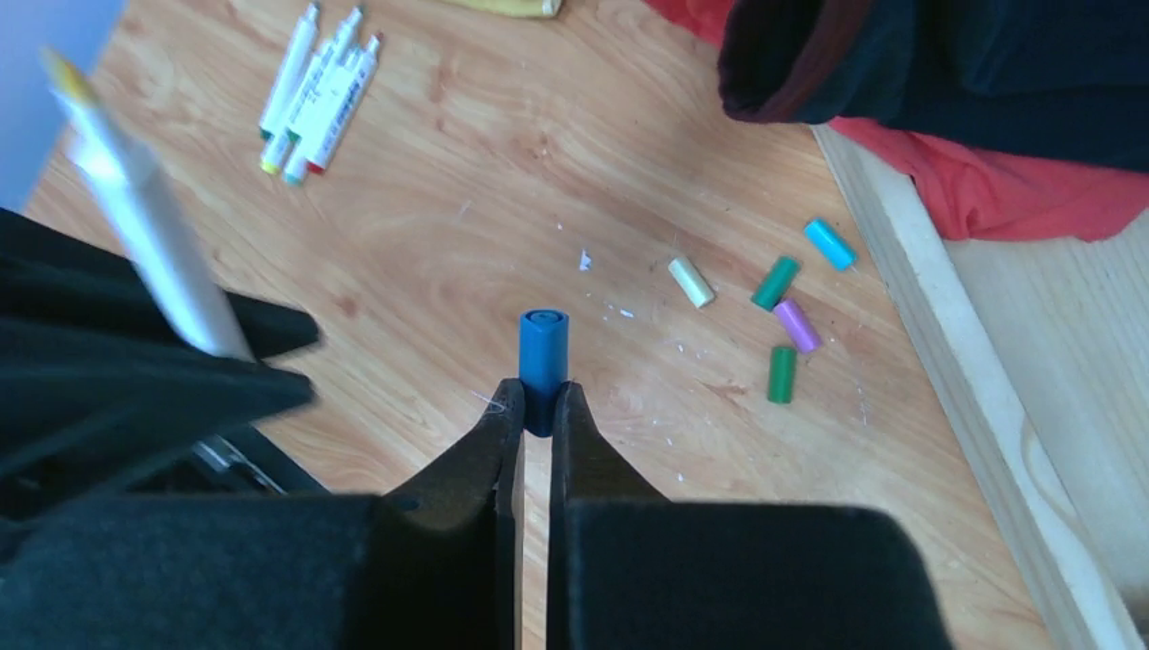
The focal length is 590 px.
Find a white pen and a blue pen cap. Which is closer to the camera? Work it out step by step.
White pen: at (321, 149), depth: about 41.6 cm
Blue pen cap: at (827, 240), depth: about 31.4 cm
Compare the depths: 31.4 < 41.6
Answer: blue pen cap
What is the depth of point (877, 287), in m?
0.31
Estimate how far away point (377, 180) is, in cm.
41.1
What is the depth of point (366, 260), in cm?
40.8
